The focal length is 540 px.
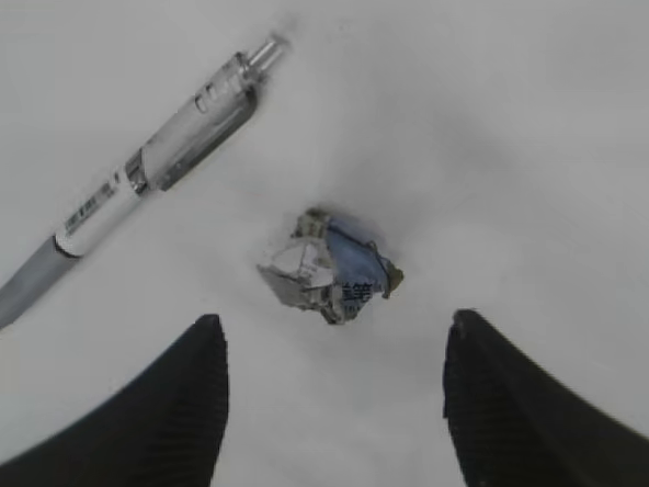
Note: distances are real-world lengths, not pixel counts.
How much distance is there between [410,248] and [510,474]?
0.314 feet

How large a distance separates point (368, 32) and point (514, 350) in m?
0.099

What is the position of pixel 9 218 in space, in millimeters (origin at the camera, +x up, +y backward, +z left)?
(8, -183, 105)

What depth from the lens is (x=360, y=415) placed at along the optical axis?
0.646ft

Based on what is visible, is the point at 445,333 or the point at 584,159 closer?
the point at 584,159

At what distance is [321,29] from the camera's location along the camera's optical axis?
0.504ft

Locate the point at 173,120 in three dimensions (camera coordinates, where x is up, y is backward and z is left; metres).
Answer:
(0.037, -0.160, 0.045)

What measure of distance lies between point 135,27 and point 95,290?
8.8 centimetres

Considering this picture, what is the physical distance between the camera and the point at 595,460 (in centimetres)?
6.7

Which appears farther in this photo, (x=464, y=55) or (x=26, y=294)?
(x=26, y=294)

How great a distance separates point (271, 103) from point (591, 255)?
11.0 cm

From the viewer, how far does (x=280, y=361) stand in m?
0.192

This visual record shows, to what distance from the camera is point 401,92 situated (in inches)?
6.20

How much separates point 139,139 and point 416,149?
3.40 inches

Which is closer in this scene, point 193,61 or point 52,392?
point 193,61

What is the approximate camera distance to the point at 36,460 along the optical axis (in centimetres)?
7.0

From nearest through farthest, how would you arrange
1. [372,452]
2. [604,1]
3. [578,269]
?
[604,1] < [578,269] < [372,452]

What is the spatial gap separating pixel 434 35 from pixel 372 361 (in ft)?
0.355

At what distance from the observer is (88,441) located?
7.4 cm

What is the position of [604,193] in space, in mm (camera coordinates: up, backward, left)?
(15, -162, -85)

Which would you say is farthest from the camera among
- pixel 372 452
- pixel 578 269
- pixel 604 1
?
pixel 372 452

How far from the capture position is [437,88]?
0.156 metres

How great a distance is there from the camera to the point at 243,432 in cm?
20.4
